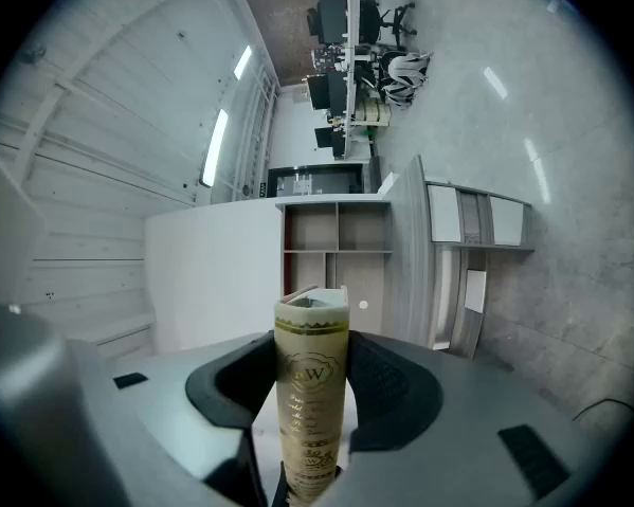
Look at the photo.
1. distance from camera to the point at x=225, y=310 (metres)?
Somewhere near 1.034 metres.
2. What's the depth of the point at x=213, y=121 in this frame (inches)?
The camera is 75.9 inches from the point at x=213, y=121.
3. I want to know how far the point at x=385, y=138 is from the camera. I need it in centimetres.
The camera is 258.3 centimetres from the point at x=385, y=138.
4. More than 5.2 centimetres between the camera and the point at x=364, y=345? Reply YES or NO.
YES.
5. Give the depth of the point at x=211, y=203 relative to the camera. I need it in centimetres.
The depth is 214.3 centimetres.
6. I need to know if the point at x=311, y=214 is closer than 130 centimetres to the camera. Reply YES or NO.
YES.
